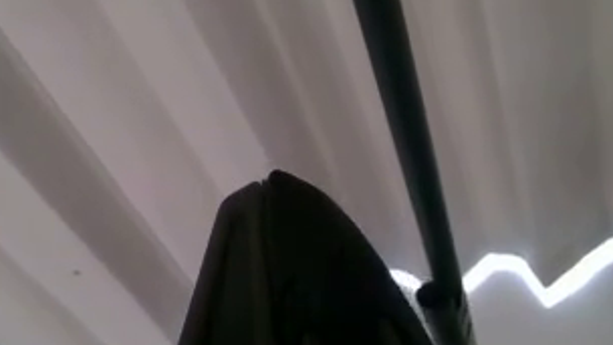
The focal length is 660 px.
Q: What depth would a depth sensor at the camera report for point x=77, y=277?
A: approx. 105.8 cm
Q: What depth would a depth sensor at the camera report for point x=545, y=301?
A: approx. 124.5 cm
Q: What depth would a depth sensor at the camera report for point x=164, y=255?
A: approx. 105.7 cm
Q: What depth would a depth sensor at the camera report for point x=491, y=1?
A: approx. 84.9 cm
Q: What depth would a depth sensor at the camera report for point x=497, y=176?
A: approx. 107.9 cm
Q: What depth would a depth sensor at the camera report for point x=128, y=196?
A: approx. 96.1 cm
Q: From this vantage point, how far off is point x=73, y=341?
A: approx. 120.3 cm
